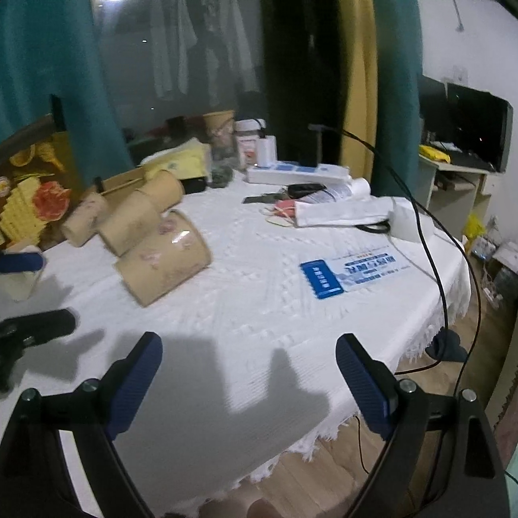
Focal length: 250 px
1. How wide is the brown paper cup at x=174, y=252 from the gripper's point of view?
5.8 cm
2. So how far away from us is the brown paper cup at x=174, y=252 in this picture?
21.9 cm
